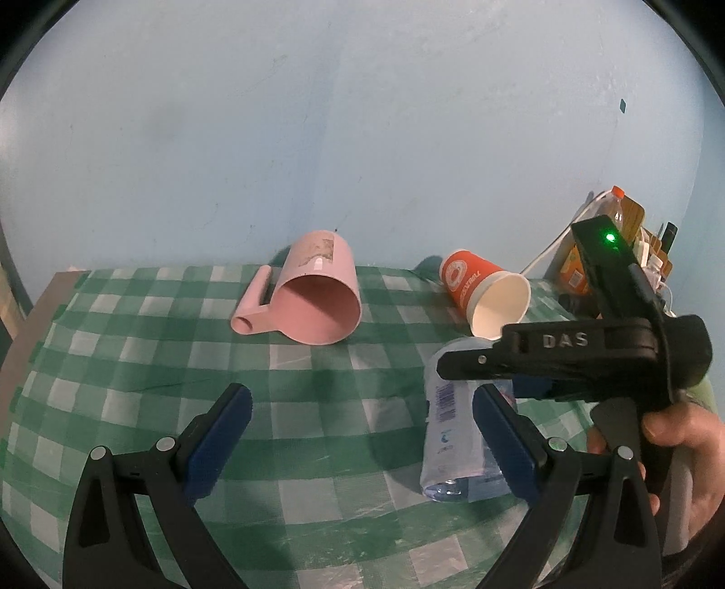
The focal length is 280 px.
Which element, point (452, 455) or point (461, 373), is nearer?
point (452, 455)

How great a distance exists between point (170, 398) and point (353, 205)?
275 millimetres

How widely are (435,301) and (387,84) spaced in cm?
26.7

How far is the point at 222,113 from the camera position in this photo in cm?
20.3

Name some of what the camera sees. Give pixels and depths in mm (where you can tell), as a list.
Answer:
- white cable [561,237]
- green checked plastic tablecloth [136,363]: 173 mm
- bare blue wall [363,136]: 263 mm

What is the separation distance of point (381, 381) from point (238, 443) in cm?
12.6

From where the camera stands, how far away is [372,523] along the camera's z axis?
13.4 cm

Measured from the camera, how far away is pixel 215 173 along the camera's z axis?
242 millimetres

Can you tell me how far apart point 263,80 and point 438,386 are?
0.312 meters

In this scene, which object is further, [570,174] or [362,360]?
[570,174]

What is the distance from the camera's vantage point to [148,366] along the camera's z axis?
176mm

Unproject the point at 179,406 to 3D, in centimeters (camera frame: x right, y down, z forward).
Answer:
(-13.2, 7.4, 16.2)

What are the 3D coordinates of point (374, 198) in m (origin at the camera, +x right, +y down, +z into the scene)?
(0.018, -0.128, 0.317)

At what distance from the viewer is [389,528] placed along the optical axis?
132mm

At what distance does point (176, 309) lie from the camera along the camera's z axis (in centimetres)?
23.2

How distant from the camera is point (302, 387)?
0.207m

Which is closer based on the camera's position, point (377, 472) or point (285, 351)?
point (377, 472)

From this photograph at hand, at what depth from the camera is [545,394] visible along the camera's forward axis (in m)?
0.178
